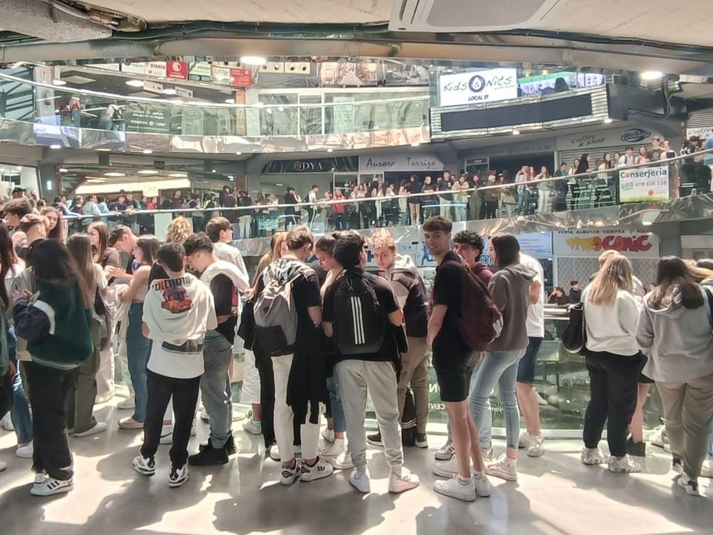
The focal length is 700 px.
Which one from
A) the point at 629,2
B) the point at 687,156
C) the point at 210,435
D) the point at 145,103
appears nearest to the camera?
the point at 629,2

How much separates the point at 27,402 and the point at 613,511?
415 cm

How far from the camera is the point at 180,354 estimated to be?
458cm

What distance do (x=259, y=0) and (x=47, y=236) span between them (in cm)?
261

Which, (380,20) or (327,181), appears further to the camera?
(327,181)

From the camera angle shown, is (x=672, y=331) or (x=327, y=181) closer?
(x=672, y=331)

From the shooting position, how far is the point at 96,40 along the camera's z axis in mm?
5141

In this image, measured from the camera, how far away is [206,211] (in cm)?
1391

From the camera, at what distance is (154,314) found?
4593mm

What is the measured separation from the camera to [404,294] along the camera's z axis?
509 centimetres

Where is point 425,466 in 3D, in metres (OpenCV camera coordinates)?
(0.48, 1.40, 5.21)

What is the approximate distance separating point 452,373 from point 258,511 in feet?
4.72

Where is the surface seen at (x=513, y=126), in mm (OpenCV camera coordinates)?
(5505, -5020, 24391)

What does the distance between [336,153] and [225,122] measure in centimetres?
529

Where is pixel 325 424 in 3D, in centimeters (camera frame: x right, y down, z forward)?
(-26, 124, 580)

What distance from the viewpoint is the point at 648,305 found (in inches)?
200

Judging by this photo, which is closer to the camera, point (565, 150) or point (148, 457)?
point (148, 457)

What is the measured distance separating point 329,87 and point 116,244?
86.0ft

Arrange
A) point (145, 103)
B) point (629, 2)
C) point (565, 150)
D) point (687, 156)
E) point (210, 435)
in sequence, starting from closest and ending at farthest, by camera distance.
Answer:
point (629, 2)
point (210, 435)
point (687, 156)
point (145, 103)
point (565, 150)

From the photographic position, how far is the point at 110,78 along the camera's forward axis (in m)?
27.2

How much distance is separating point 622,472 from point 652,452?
732 millimetres

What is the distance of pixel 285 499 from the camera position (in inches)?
179

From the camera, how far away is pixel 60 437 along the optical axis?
4.48 metres
